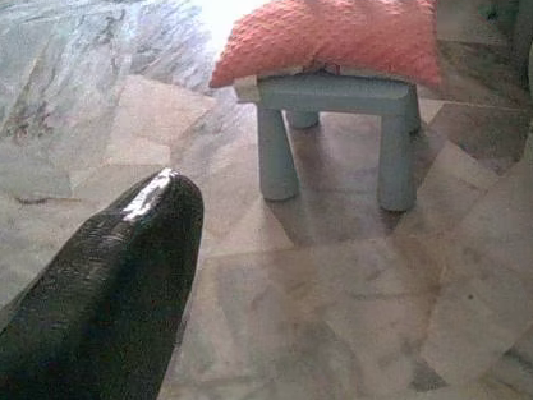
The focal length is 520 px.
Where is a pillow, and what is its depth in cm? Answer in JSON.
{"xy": [355, 33], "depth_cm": 93.9}
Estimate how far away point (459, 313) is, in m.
0.95
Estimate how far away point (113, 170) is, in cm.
129.4
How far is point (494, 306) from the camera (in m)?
0.96
